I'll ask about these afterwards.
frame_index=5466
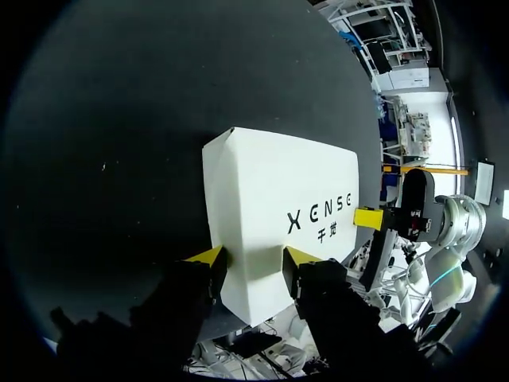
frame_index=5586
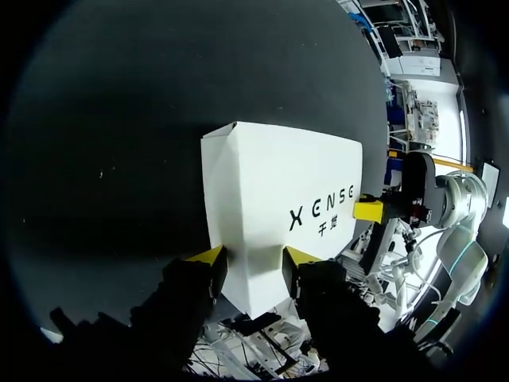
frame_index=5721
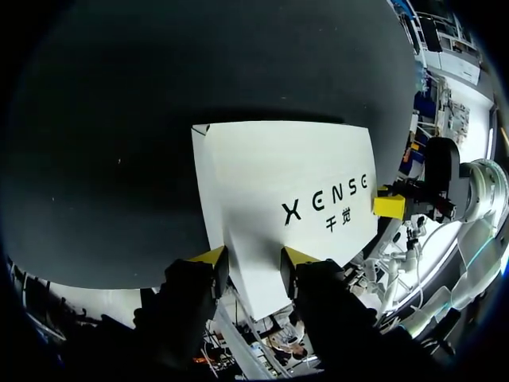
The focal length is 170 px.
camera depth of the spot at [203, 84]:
10.9 cm
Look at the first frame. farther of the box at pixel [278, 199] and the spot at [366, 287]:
the spot at [366, 287]
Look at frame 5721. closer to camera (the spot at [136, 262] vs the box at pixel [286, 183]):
the box at pixel [286, 183]
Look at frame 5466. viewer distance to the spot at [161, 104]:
9.1 cm
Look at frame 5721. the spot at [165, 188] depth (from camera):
13.2 cm
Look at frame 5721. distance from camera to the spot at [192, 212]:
15.6 cm
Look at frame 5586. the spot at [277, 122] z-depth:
14.7 cm
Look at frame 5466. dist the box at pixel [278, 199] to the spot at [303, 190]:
2.7 cm
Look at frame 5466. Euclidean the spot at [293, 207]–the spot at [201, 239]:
7.1 cm
